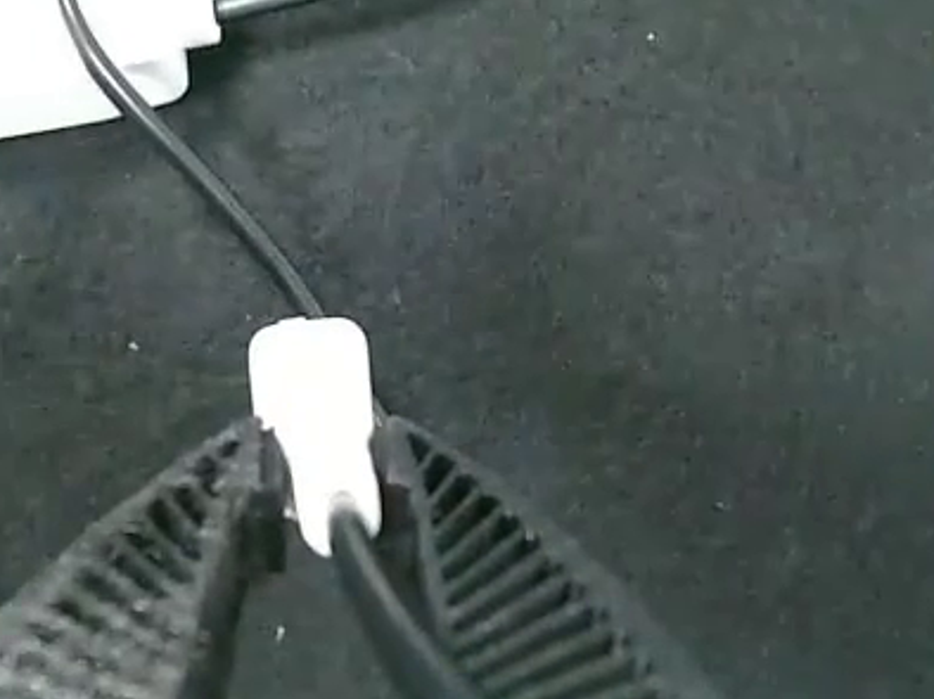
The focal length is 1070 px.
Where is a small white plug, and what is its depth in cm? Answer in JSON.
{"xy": [321, 385], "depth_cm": 13.3}
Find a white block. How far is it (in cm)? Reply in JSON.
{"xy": [20, 27], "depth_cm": 18.2}
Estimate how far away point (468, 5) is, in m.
0.196
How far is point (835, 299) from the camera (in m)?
0.176
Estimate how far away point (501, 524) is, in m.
0.113
